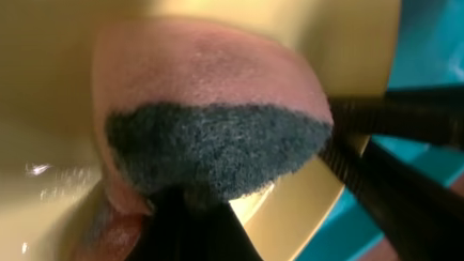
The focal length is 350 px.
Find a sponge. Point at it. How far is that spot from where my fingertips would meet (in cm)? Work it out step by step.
Where the fingertips would meet: at (190, 203), depth: about 9.5 cm
Sponge: at (215, 120), depth: about 7.2 cm
Ahead = object depth - fingertip depth = 7.2 - 9.5 = -2.3 cm
Right of the fingertips: about 0.5 cm
Down from the fingertips: about -2.5 cm
Straight-line distance = sqrt(ahead^2 + right^2 + down^2) = sqrt((-2.3)^2 + 0.5^2 + (-2.5)^2) = 3.4 cm
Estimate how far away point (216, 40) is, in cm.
8.1
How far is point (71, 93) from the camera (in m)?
0.08
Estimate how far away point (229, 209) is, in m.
0.08
